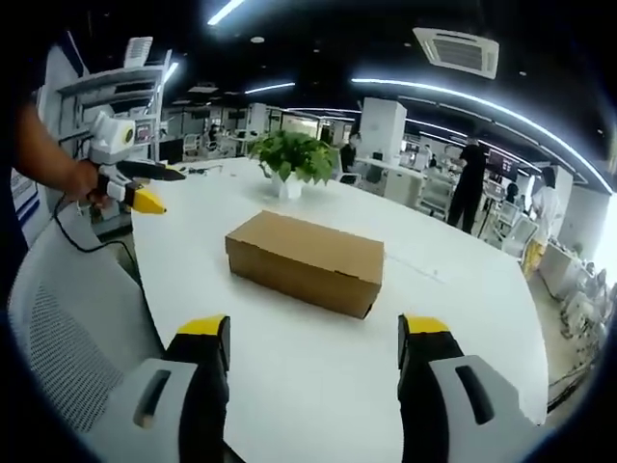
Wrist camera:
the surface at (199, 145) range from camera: 571 cm
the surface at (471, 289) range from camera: 43 cm
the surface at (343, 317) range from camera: 35 cm
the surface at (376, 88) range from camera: 410 cm
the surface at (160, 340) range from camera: 24 cm
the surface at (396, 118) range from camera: 467 cm
